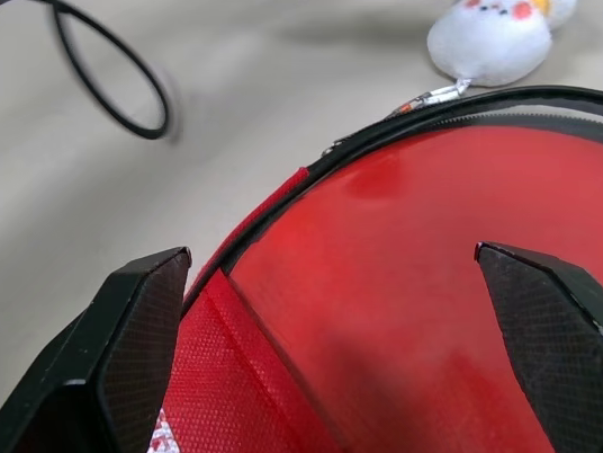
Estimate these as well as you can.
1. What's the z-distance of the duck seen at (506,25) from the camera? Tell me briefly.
Maybe 20.0 cm.
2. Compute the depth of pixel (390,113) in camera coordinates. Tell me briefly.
Roughly 22.4 cm from the viewpoint.
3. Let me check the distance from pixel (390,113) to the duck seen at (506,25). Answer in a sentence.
It's about 6.3 cm.
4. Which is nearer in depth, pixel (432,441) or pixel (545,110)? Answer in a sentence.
Pixel (432,441) is closer.
